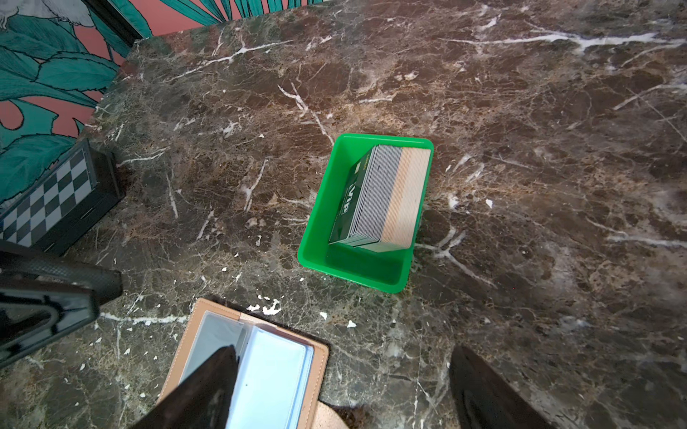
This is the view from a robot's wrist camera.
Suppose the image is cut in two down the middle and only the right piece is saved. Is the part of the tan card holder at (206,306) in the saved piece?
No
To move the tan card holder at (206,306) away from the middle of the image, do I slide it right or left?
Left
